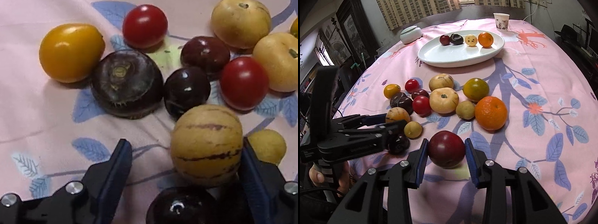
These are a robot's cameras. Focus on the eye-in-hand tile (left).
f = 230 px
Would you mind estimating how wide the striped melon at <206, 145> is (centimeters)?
3.3 centimeters
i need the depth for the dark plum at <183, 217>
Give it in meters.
0.090 meters
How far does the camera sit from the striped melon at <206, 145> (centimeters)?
9.5 centimeters
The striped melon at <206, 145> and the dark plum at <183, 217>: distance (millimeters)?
34 millimeters
